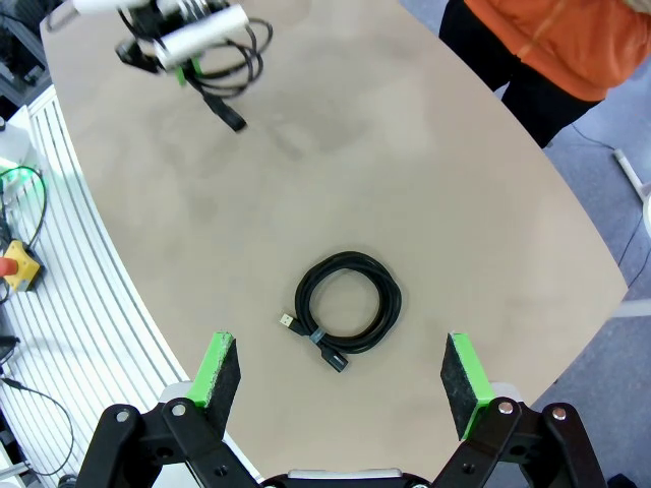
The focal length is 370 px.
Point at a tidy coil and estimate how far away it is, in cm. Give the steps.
Position in the image: (346, 312)
Endpoints: (314, 341), (380, 264)
Span in the image = sqrt((380 - 314)^2 + (341 - 264)^2) = 101 px
Actual span: about 12.0 cm
Distance = focal length * actual span / span in the image = 370 * 12.0 / 101 = 44.0 cm
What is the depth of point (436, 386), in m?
0.431
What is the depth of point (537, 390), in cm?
42.7
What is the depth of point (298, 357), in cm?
43.9
